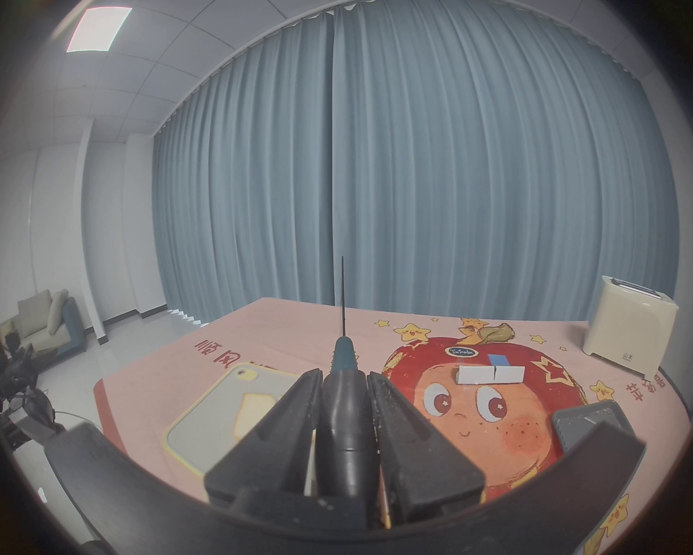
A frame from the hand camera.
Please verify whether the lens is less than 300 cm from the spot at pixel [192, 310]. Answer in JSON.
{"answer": true}
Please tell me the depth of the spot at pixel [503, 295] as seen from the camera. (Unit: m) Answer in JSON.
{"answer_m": 0.797}
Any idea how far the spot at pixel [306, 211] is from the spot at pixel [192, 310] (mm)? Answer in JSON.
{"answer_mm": 1956}
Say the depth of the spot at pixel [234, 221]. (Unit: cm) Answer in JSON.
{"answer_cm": 128.7}
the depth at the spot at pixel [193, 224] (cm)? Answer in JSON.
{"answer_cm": 148.0}
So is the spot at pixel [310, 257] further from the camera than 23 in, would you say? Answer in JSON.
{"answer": true}
